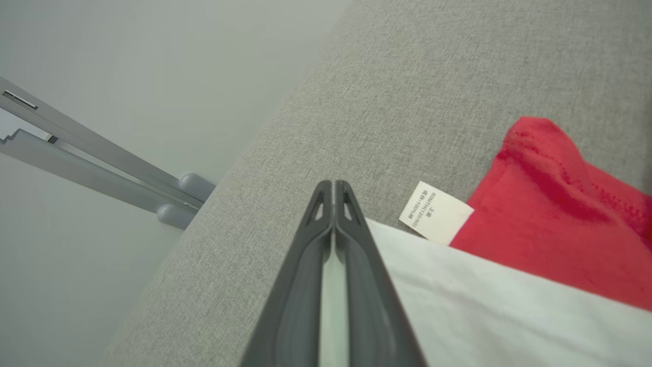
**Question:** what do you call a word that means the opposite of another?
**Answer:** An antonym.

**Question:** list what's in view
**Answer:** A dark two-fingered gripper, red fabric, white fabric, a small tag with printing, a grey textured surface, and grey bar-like parts on the left.

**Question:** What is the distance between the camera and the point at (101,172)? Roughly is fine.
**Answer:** 39 cm

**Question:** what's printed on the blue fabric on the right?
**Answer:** The fabric on the right is red, not blue, and I can't see any print on it.

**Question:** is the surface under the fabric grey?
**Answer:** Yes, it's grey.

